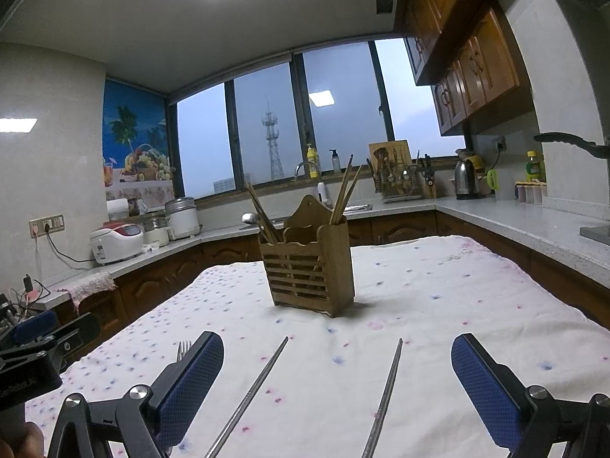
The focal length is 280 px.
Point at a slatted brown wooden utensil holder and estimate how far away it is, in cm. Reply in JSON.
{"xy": [308, 269], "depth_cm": 42.0}
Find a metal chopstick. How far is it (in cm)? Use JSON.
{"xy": [244, 404], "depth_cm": 23.4}
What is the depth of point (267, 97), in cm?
204.7
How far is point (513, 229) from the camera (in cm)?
55.0
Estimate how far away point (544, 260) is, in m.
0.43
